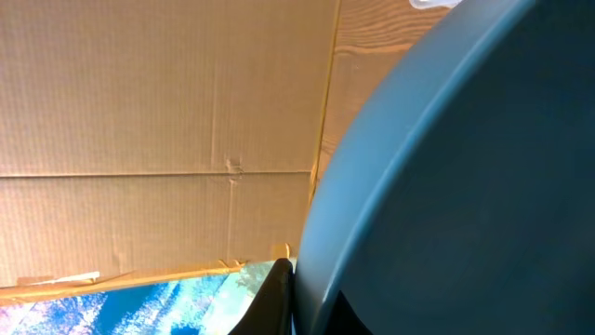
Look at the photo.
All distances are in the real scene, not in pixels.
The vector from the spot at pixel x=547, y=267 to the spot at pixel x=366, y=264 has a length of 10 centimeters.
The spot at pixel x=222, y=261 is at a depth of 65 centimeters.
Between the spot at pixel x=307, y=171 and the spot at pixel x=366, y=264, the more distant from the lens is the spot at pixel x=307, y=171.
Measured from the camera, the spot at pixel x=518, y=208 is 13 centimeters away.
The camera depth at the spot at pixel x=547, y=267 is 15 centimeters.
